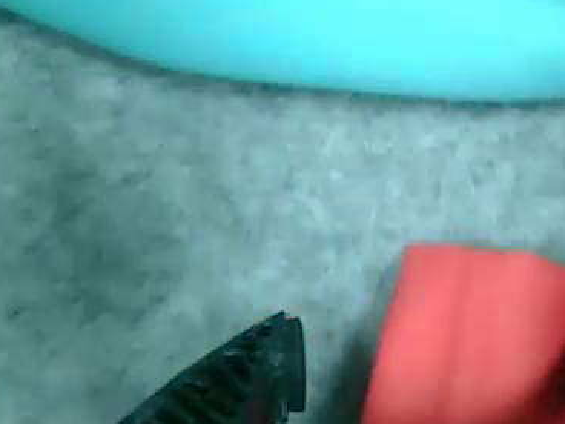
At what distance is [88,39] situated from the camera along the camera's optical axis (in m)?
0.110

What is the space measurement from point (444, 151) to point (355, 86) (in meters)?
0.024

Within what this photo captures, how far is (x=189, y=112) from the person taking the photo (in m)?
0.123

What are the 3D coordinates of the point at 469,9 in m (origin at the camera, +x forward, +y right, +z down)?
(0.094, 0.025, -0.027)

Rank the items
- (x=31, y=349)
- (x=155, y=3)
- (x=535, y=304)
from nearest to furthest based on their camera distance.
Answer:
(x=155, y=3)
(x=535, y=304)
(x=31, y=349)

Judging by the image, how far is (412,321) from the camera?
124mm

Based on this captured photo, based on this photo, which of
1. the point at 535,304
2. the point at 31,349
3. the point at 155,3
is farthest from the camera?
the point at 31,349

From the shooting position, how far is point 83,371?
0.479 ft

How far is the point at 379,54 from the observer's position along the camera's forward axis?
10.0cm

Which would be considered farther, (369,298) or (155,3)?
(369,298)

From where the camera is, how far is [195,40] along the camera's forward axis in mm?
103

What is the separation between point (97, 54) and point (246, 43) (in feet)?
0.106

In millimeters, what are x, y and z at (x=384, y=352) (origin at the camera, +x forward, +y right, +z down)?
(124, 18, 26)

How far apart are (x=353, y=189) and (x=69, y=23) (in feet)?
0.173

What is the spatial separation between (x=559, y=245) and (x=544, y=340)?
18 mm

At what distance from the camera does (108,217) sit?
13.2 cm

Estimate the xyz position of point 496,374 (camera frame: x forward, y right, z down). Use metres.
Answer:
(0.119, 0.038, 0.029)

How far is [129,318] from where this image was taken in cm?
14.0

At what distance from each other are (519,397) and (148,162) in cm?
7.8

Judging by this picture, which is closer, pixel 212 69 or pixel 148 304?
pixel 212 69

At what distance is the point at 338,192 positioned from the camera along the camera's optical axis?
0.412 ft

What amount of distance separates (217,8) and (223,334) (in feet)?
0.217
